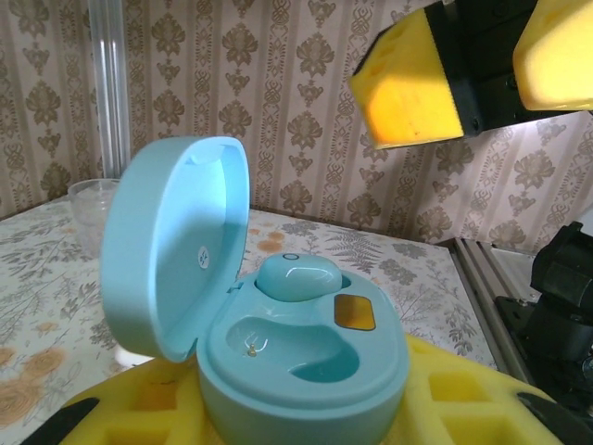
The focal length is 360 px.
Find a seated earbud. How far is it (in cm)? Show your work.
Pixel: (289, 277)
Edges: (257, 277), (341, 277)
Apparent size = 341 - 257 = 84 px
Actual size ≈ 2.1 cm
Depth = focal length × actual size / apparent size = 360 × 2.1 / 84 = 9.0 cm
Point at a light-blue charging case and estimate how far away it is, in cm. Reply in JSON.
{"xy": [289, 377], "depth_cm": 5.5}
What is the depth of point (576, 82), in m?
0.084
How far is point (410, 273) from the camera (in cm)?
56.3
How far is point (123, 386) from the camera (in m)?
0.065
